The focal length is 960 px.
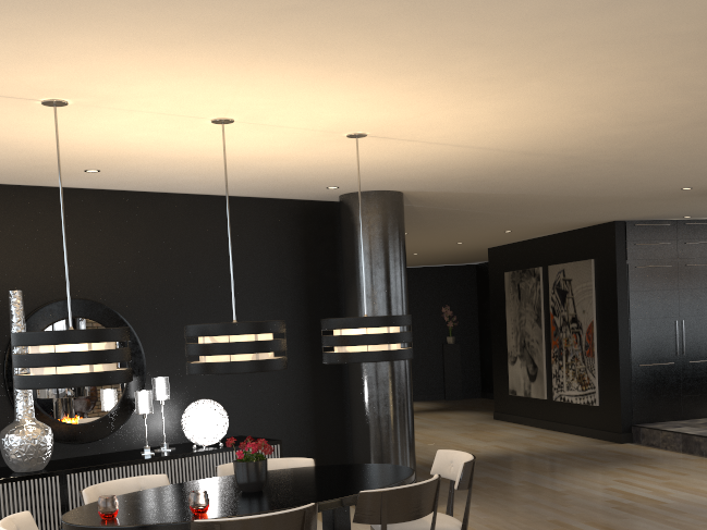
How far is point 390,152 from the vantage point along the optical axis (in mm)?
6396

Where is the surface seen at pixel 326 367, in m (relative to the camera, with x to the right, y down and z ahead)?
(-0.24, 0.90, 8.46)

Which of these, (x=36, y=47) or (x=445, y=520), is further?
(x=445, y=520)

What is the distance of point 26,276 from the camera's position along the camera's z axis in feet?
22.6

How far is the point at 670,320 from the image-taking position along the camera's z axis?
11908mm

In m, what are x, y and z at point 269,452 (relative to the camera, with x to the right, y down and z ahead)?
(-0.45, 1.00, 5.06)

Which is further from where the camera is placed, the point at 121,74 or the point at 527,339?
the point at 527,339

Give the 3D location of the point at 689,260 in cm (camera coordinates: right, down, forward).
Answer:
(419, -5, 1205)

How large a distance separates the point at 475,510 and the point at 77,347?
4.59 metres

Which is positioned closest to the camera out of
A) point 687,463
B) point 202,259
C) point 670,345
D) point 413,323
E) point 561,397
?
point 202,259

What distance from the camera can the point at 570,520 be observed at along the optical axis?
7389 millimetres

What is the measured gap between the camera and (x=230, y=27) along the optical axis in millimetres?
3650

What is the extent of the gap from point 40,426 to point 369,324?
2.49 m

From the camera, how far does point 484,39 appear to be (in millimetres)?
3951

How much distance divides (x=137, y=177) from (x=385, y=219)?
2.17 metres

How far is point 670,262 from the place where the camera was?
39.2 feet

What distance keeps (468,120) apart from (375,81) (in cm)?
111

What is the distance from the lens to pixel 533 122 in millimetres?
5632

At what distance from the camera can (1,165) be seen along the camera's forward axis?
6186 mm

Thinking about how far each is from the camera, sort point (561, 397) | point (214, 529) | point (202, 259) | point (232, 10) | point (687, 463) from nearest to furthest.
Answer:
point (232, 10) < point (214, 529) < point (202, 259) < point (687, 463) < point (561, 397)

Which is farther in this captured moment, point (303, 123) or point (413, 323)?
point (413, 323)

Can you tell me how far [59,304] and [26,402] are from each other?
0.88 meters

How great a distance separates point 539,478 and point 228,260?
3.91 m
